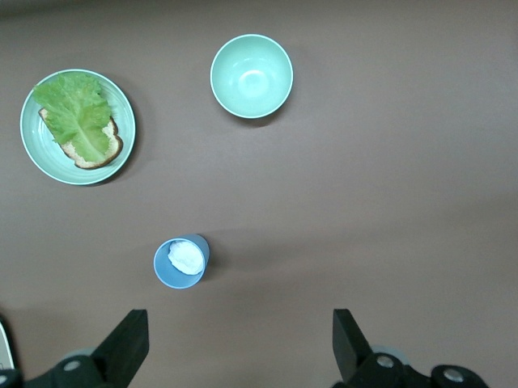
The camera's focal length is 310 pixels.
State the lateral offset of the blue cup located at x=171, y=276 with respect to the gripper tips. In centimeters, please. 13.6 centimeters to the left.
Let me know the depth of the blue cup located at x=171, y=276. In centimeters, please. ~50.9 centimeters.
